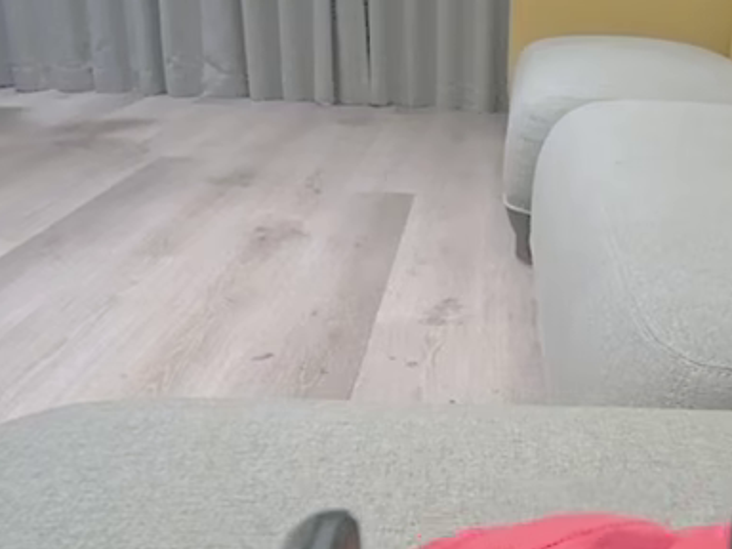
* **point (351,8) distance from lens:** 12 ft
* **point (380,79) depth from viewpoint:** 12 ft
* **point (138,267) distance to camera:** 6 ft
* **camera depth of point (35,366):** 5 ft
